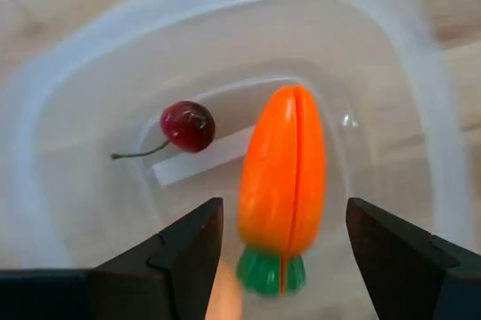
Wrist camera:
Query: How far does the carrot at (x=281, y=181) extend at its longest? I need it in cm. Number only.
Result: 9
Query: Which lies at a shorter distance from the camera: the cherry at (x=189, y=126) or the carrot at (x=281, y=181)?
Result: carrot
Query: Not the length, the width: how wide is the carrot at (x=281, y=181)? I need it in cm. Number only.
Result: 3
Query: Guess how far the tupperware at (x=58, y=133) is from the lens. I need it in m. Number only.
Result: 0.15
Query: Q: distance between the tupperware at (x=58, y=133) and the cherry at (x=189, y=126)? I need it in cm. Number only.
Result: 8
